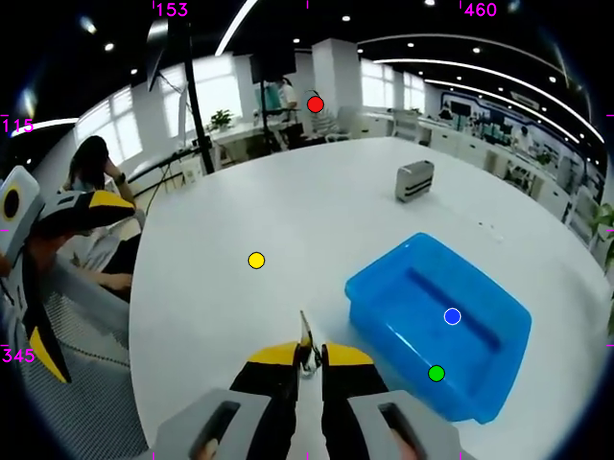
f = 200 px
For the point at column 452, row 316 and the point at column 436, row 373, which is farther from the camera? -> The point at column 452, row 316
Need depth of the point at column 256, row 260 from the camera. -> 262 millimetres
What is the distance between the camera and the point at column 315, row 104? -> 1769 millimetres
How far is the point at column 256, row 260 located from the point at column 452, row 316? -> 248 millimetres
